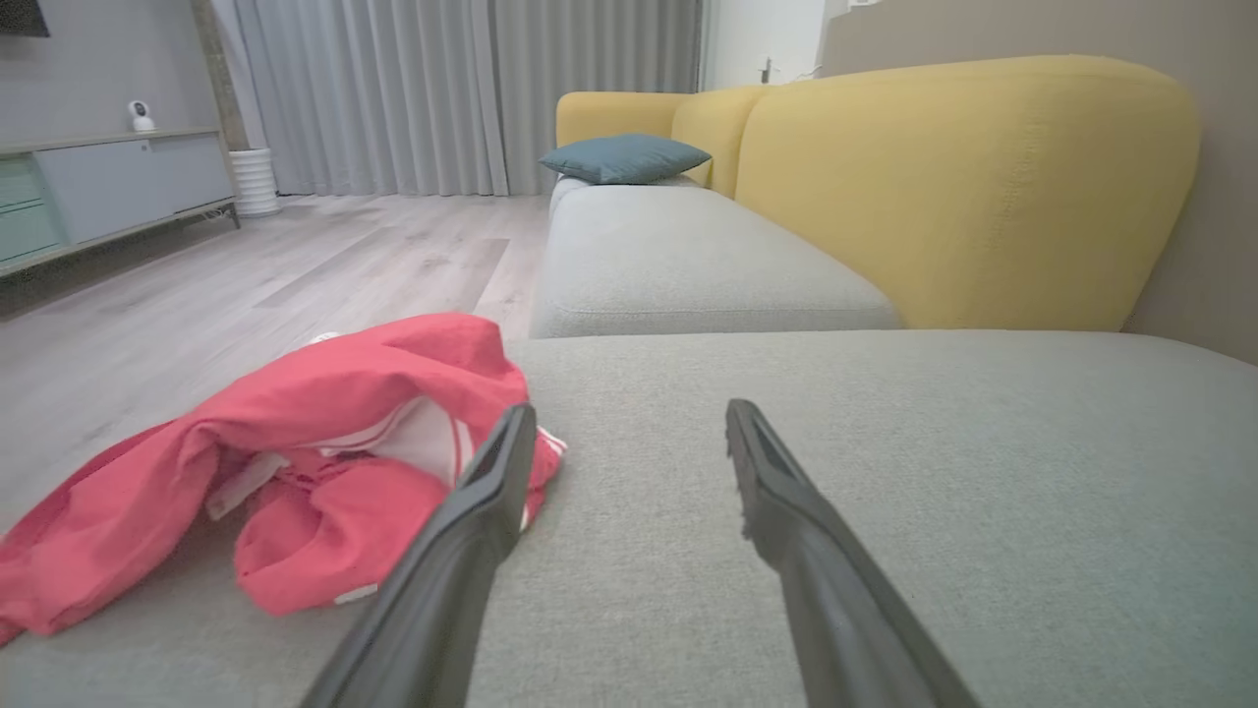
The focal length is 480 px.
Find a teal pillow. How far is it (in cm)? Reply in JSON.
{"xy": [631, 158], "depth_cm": 166.0}
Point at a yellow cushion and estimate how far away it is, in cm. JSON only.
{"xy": [985, 178], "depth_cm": 61.9}
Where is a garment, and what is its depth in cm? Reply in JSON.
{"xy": [338, 436], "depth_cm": 22.3}
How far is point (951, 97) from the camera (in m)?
0.69
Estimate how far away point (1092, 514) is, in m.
0.27
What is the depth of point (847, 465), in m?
0.30
